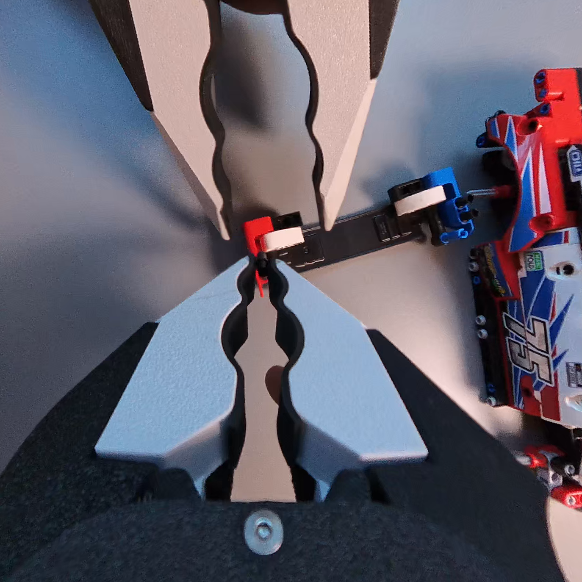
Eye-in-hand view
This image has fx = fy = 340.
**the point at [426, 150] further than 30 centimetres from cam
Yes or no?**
No

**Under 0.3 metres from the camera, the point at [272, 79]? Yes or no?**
Yes

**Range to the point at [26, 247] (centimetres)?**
Approx. 16.8 centimetres

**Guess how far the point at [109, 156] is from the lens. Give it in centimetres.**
Approx. 17.9 centimetres

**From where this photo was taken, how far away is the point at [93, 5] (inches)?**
Approx. 4.1 inches

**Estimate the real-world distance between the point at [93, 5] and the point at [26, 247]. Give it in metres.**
Approx. 0.120 metres

